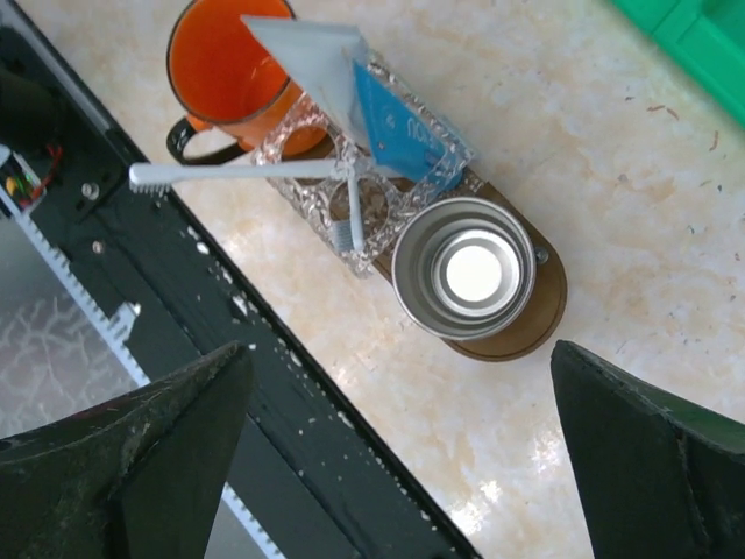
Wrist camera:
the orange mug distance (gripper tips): 30 centimetres
